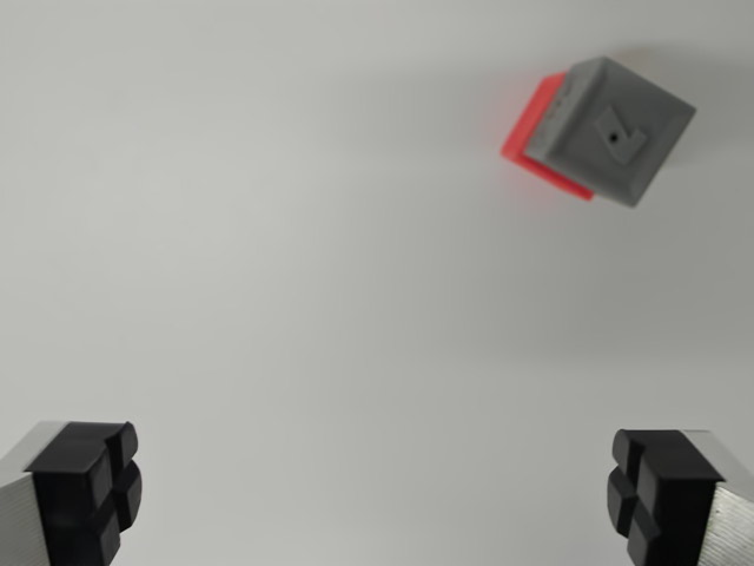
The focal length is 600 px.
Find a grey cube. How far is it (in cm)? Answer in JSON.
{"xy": [610, 126], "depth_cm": 29.5}
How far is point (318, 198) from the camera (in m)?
0.412
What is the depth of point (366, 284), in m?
0.427
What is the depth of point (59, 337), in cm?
44.3
